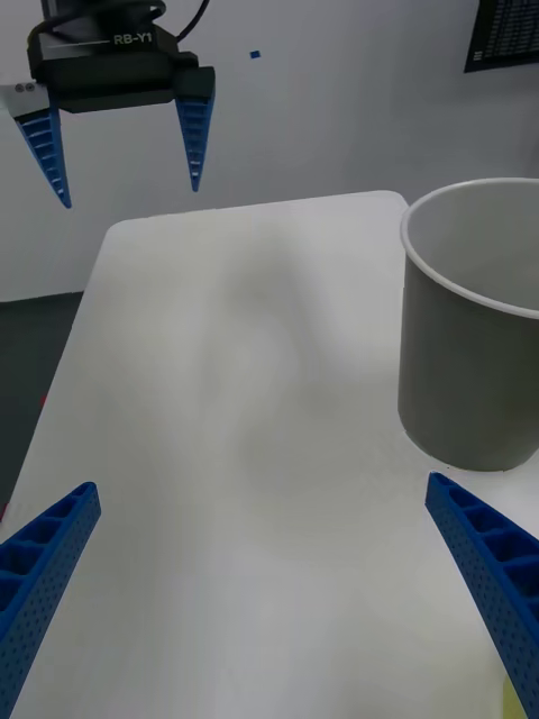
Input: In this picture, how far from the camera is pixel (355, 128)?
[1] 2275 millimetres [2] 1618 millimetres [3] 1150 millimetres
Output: 2
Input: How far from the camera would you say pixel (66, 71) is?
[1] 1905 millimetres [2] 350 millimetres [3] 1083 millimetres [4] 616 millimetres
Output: 2
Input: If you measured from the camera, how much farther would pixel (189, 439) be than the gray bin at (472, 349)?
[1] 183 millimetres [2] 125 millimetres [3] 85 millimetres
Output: 1
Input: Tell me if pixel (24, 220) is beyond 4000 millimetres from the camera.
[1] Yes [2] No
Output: 2
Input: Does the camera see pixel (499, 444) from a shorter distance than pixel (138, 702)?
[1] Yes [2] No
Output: 2
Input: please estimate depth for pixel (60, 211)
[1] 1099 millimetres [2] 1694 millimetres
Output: 2
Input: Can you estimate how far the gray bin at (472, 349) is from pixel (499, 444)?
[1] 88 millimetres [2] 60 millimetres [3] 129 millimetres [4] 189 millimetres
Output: 3
